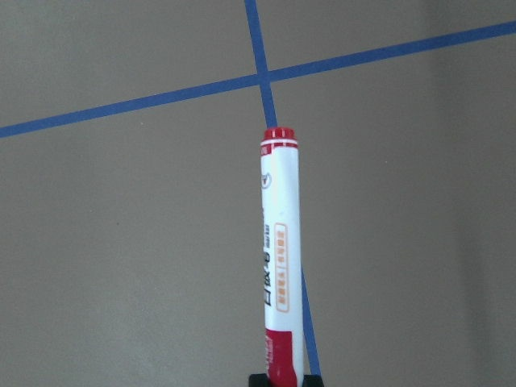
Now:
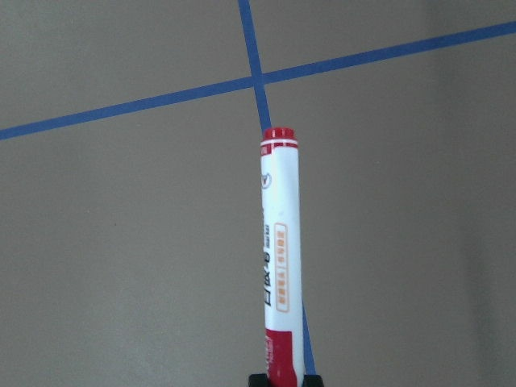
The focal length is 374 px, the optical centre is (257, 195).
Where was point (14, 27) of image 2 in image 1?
[15, 23]
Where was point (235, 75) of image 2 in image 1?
[241, 72]
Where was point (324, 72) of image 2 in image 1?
[331, 70]
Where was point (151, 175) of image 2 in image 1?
[155, 174]
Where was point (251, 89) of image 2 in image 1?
[257, 86]
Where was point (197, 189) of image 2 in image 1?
[202, 188]
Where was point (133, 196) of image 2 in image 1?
[136, 195]
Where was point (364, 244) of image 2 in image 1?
[370, 244]
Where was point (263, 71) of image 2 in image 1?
[269, 68]
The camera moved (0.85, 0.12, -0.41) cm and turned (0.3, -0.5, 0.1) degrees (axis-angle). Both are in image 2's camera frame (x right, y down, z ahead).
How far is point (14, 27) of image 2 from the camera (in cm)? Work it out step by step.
In image 1: (15, 23)
Lens distortion: small
Without the rotation = (15, 23) rotated by (-0.3, 0.5, -0.1) degrees = (20, 27)
Disparity in x = 20 - 14 = 6 px, too small to triangulate
Estimated depth ≈ 36.9 cm
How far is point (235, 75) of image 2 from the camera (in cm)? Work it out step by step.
In image 1: (241, 72)
Lens distortion: small
Without the rotation = (241, 72) rotated by (-0.3, 0.5, -0.1) degrees = (244, 74)
Disparity in x = 244 - 235 = 9 px, too small to triangulate
Estimated depth ≈ 35.5 cm
